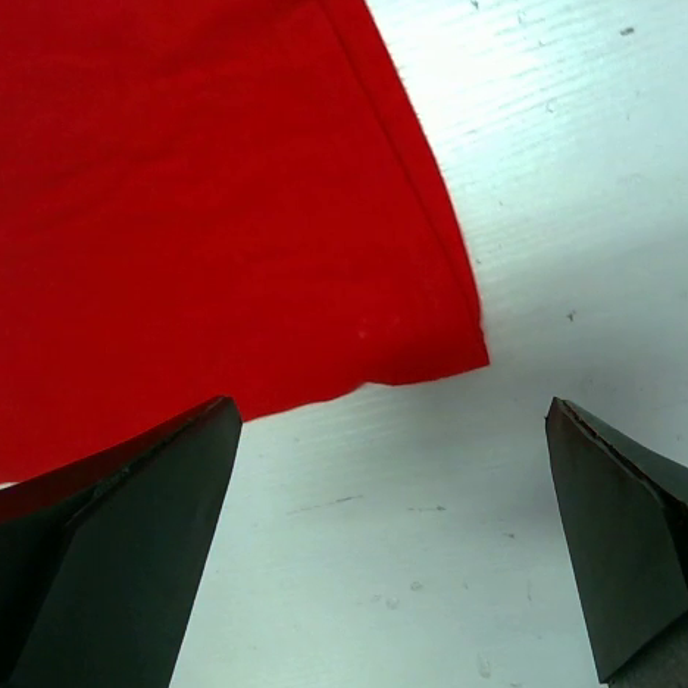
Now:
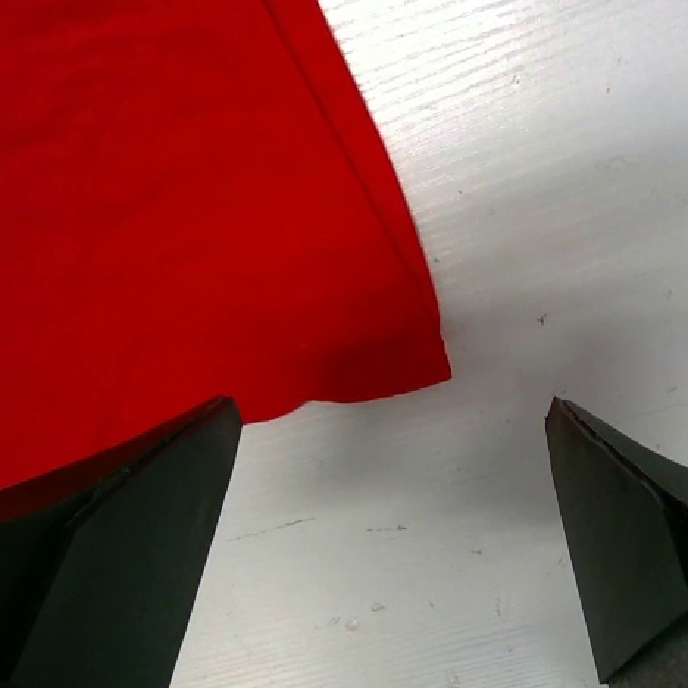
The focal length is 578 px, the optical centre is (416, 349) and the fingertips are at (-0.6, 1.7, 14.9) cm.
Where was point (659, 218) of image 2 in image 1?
[675, 227]
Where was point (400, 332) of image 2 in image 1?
[445, 324]
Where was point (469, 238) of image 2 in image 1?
[507, 243]
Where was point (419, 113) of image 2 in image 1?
[467, 137]
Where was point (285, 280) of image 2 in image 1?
[349, 276]
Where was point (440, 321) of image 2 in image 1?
[480, 315]
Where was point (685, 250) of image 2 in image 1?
out of view
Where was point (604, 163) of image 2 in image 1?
[626, 179]
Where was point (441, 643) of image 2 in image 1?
[474, 625]
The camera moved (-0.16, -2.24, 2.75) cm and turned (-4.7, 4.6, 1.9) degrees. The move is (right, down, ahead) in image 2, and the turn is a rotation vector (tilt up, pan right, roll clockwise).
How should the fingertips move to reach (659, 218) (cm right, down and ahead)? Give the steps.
Same point in image 1: (675, 227)
Lens distortion: small
With the camera's turn undone = (675, 227) rotated by (4.7, -4.6, -1.9) degrees = (621, 173)
Disparity in y = 173 - 218 = -45 px
Pixels from centre = 173 - 349 = -176 px
Depth = (focal length · move down - pixels from centre · move ahead) / disparity = (578 · (-2.24) - (-176) · 2.75) / (-45) = (-1294.72 - (-484)) / (-45) = -810.72 / (-45) = 18.0 cm
Right of the camera = (x - centre x) · depth / focal length = (659 - 416) · 18.0 / 578 = 7.6 cm
Down from the camera = (y - centre y) · depth / focal length = (218 - 349) · 18.0 / 578 = -4.1 cm
From the fingertips = (right, down, depth) - fingertips = (7.6, -4.1, 18.0) - (-0.6, 1.7, 14.9) = (8.2, -5.8, 3.1) cm
Would closing now pinch that exact spot? no
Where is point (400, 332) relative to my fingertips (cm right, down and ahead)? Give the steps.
Same point in image 1: (445, 324)
Lens distortion: small
With the camera's turn undone = (445, 324) rotated by (4.7, -4.6, -1.9) degrees = (397, 276)
Disparity in y = 276 - 332 = -56 px
Pixels from centre = 276 - 349 = -73 px
Depth = (focal length · move down - pixels from centre · move ahead) / disparity = (578 · (-2.24) - (-73) · 2.75) / (-56) = (-1294.72 - (-200.75)) / (-56) = -1093.97 / (-56) = 19.5 cm
Right of the camera = (x - centre x) · depth / focal length = (400 - 416) · 19.5 / 578 = -0.5 cm
Down from the camera = (y - centre y) · depth / focal length = (332 - 349) · 19.5 / 578 = -0.6 cm
From the fingertips = (right, down, depth) - fingertips = (-0.5, -0.6, 19.5) - (-0.6, 1.7, 14.9) = (0.1, -2.3, 4.6) cm
Would closing now pinch that exact spot? no
